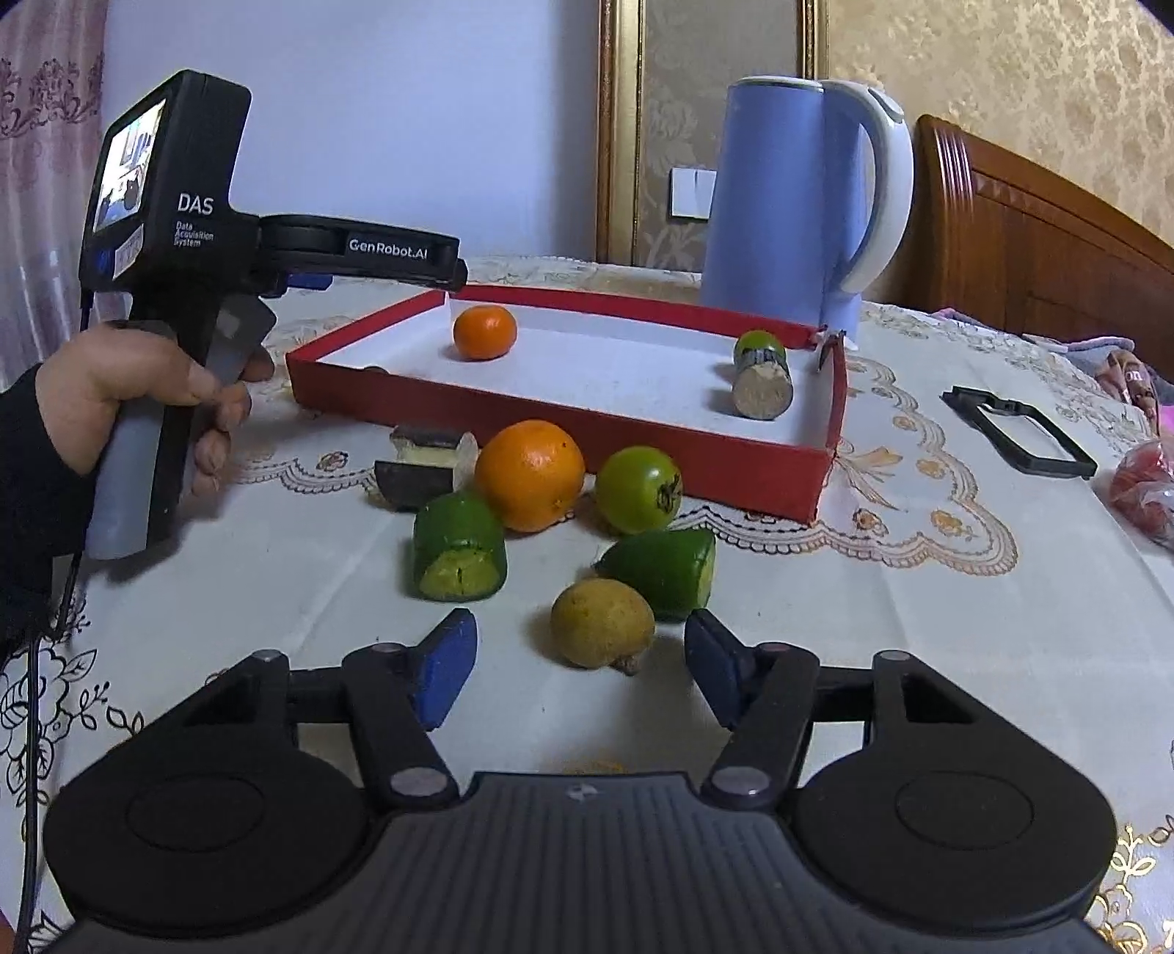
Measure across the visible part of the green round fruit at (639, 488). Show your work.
Real size ~ 3.4 cm
Opposite edges: (595, 497), (682, 481)
Size in the image = sqrt((682 - 595)**2 + (497 - 481)**2) = 88 px
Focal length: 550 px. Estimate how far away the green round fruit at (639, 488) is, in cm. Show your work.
Distance = focal length * real size / size in the image = 550 * 3.4 / 88 = 21.2 cm
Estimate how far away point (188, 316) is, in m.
0.167
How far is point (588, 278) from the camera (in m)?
0.618
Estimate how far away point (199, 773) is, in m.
0.048
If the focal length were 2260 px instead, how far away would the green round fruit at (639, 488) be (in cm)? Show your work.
Distance = focal length * real size / size in the image = 2260 * 3.4 / 88 = 87.3 cm
